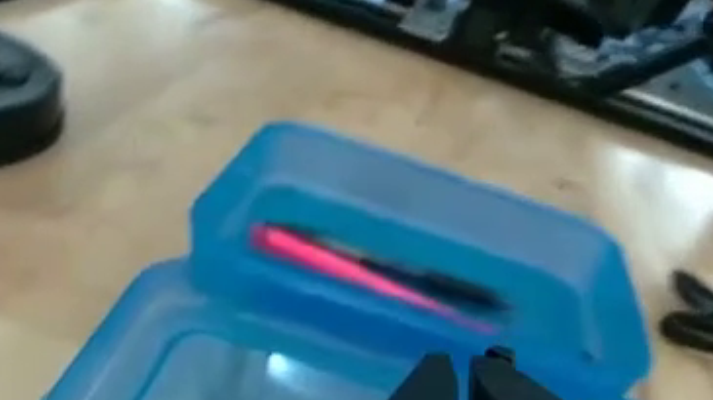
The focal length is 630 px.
Question: distance from camera to the spot at pixel (401, 367)? Roughly is fine.
Answer: 28 cm

Question: Does the spot at pixel (434, 348) or the spot at pixel (610, 131) sit farther from the camera?
Answer: the spot at pixel (610, 131)

Question: How far is the spot at pixel (161, 153) from where the picture was taken? Roughly is fine.
Answer: 41 cm

Question: The spot at pixel (186, 301) is how far from the spot at pixel (161, 153)? Roughly is fine.
Answer: 16 cm

Question: How far is it from the spot at pixel (112, 67) over to the spot at pixel (434, 348)? Roughly is fine.
Answer: 36 cm

